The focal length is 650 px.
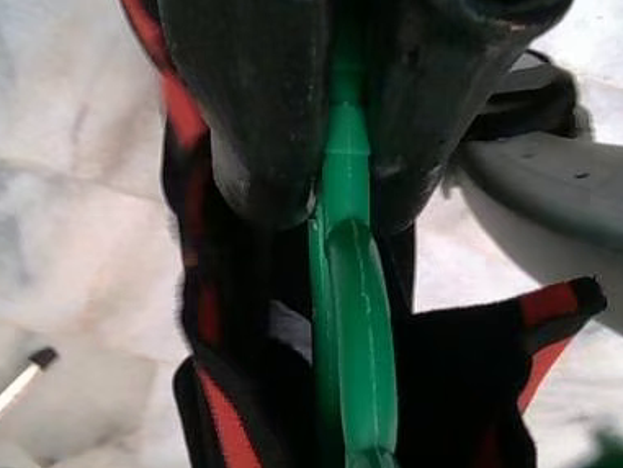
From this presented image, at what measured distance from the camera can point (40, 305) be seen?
90.6 centimetres

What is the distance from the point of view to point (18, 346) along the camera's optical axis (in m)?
0.940

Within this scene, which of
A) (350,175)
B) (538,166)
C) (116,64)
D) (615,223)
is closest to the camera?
(350,175)

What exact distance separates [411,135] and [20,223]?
866 millimetres

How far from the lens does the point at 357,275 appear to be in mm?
67

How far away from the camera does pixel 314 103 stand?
0.065 m

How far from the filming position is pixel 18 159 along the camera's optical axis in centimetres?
79.9

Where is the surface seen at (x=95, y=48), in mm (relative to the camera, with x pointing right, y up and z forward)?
(-244, 209, 739)

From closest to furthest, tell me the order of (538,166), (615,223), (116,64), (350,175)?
1. (350,175)
2. (615,223)
3. (538,166)
4. (116,64)

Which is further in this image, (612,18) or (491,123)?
(612,18)

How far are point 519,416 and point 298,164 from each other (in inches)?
2.04

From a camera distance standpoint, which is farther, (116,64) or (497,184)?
(116,64)

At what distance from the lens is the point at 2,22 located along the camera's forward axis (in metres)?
0.718

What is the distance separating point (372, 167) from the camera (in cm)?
7.4

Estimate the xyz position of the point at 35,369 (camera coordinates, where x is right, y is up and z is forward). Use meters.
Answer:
(-0.408, -0.199, 0.931)

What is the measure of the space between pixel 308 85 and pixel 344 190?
0.013 metres

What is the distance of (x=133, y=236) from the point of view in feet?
2.830

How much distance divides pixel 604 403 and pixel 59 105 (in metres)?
0.931

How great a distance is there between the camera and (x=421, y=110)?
0.066 m

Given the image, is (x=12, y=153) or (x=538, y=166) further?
(x=12, y=153)

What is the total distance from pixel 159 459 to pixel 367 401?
1116mm

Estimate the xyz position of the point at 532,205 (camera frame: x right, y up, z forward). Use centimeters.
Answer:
(10.9, 1.4, 33.0)

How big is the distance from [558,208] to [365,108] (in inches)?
10.55
